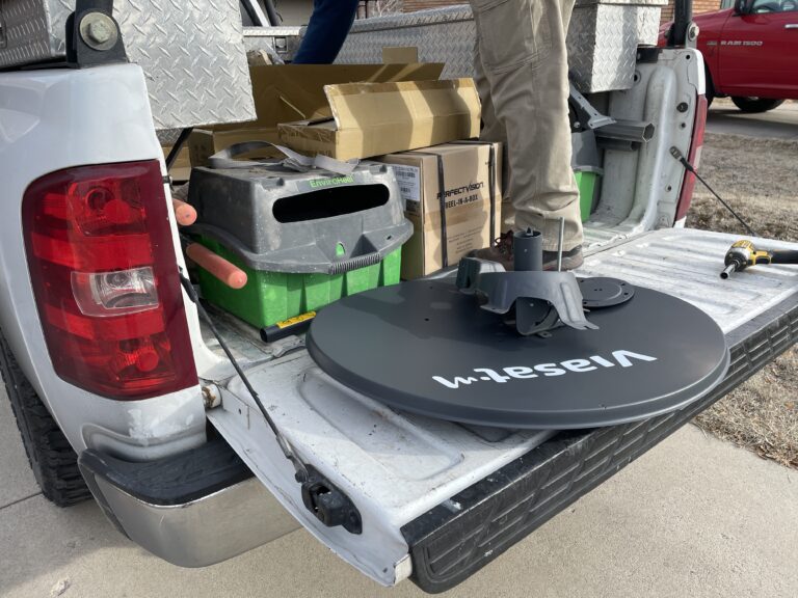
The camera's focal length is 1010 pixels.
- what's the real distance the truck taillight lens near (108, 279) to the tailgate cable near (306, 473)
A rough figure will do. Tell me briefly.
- Approximately 0.4 metres.
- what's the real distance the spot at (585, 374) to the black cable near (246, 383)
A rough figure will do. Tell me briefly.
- Approximately 0.6 metres.
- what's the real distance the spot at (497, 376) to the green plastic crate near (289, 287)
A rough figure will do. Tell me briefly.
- Approximately 0.5 metres.
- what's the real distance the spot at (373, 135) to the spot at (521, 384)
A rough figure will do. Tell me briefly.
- Approximately 0.9 metres.
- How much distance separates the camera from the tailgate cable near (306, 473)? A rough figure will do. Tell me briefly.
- Its depth is about 1.5 metres.
